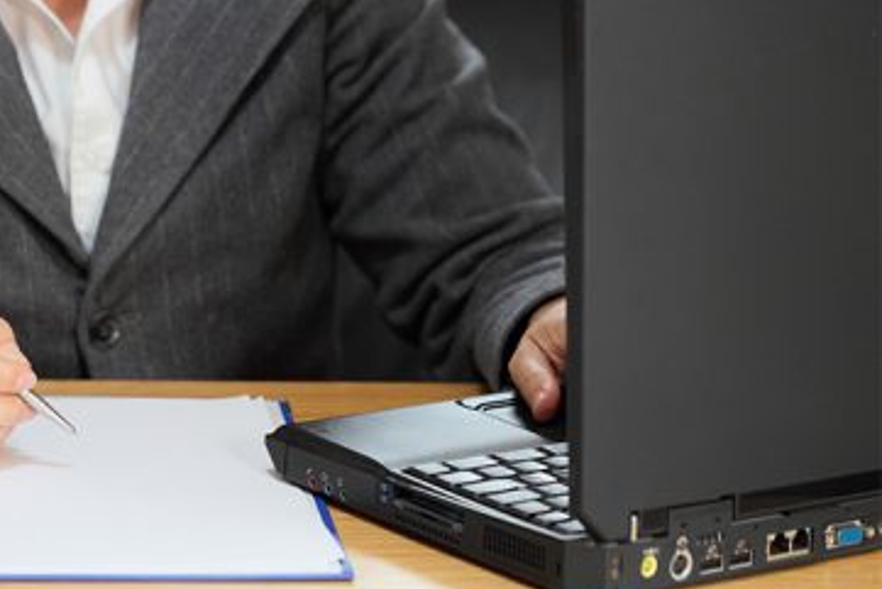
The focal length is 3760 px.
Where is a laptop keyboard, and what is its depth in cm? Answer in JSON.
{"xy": [514, 482], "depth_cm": 165.3}
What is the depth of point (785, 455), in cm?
159.7
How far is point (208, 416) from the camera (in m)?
1.84
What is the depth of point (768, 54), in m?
1.55
